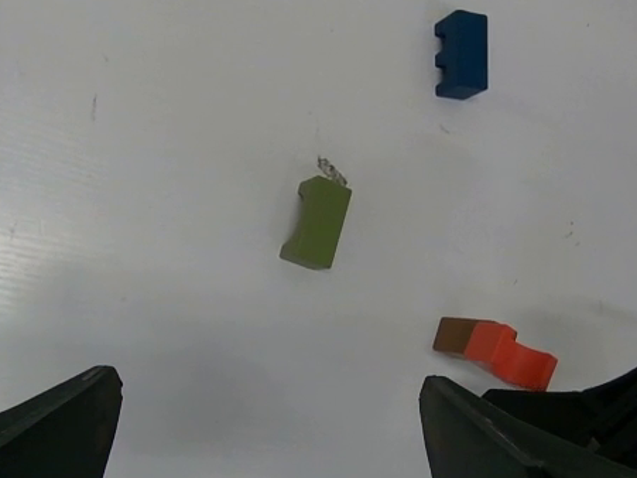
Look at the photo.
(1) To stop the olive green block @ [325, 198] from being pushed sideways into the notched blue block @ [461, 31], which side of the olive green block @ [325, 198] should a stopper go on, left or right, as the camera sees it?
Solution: right
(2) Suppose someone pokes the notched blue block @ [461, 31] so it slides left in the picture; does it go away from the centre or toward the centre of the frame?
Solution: toward the centre
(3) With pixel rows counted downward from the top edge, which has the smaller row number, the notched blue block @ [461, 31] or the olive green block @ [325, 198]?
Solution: the notched blue block
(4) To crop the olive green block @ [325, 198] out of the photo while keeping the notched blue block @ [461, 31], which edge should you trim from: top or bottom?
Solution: bottom
